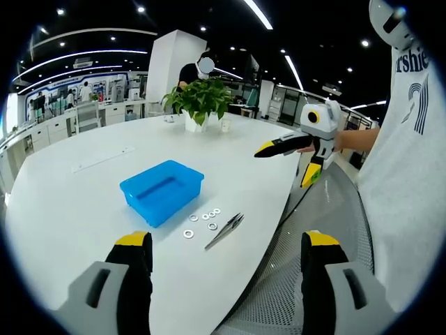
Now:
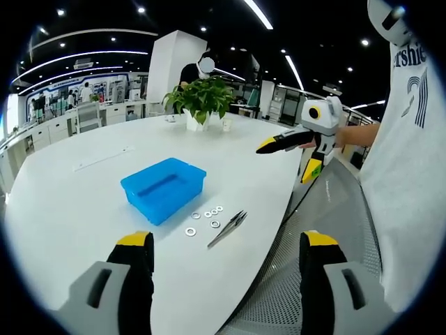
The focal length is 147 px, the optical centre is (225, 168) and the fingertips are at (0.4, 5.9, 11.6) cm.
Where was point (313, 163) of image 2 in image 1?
[312, 168]
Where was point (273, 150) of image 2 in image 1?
[271, 154]
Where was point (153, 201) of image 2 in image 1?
[152, 203]
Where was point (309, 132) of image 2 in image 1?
[308, 137]
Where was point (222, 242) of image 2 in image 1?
[219, 244]
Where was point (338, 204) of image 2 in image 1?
[335, 208]
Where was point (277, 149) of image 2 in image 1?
[275, 153]
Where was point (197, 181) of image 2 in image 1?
[195, 183]
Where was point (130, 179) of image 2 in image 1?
[129, 182]
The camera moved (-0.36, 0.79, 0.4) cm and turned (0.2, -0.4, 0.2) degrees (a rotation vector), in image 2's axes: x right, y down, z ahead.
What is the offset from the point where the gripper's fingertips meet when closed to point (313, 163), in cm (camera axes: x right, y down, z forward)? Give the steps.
Match in image 1: (312, 168)
Lens distortion: too large to triangulate
Depth ≈ 23.5 cm
Right of the camera ≈ 16.1 cm
Down from the camera ≈ -1.0 cm
From the fingertips = (right, down, depth) - fingertips = (16.1, -1.0, 23.5) - (0.4, 5.9, 11.6) = (15.7, -6.9, 11.9) cm
Between the fingers? no
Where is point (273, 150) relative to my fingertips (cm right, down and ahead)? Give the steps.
Match in image 1: (271, 154)
Lens distortion: small
Without the rotation = (271, 154) rotated by (-0.2, 0.4, -0.2) degrees = (272, 154)
Shift in y = 154 - 150 = 4 px, too small to triangulate
Depth ≈ 27.6 cm
Right of the camera ≈ 9.5 cm
Down from the camera ≈ -3.6 cm
From the fingertips = (right, down, depth) - fingertips = (9.5, -3.6, 27.6) - (0.4, 5.9, 11.6) = (9.1, -9.5, 16.0) cm
Between the fingers? no
